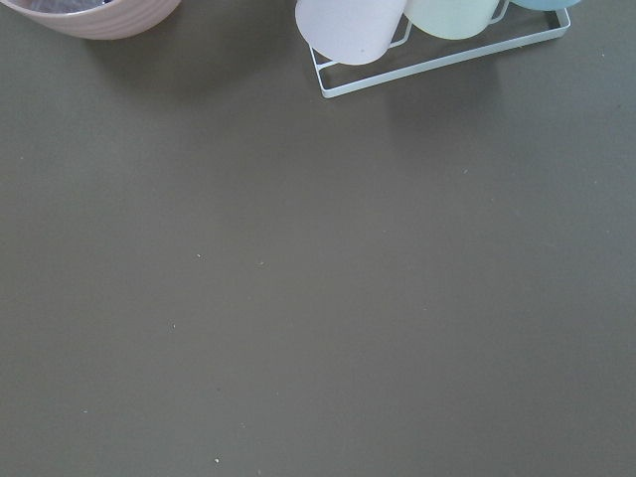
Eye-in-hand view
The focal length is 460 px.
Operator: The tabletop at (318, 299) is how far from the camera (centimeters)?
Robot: 40.5 cm.
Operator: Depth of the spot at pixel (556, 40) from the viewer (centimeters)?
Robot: 41.9 cm.
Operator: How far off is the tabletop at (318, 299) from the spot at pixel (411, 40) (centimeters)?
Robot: 25.4 cm.
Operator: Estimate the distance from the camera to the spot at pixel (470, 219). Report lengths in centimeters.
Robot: 40.3 cm.
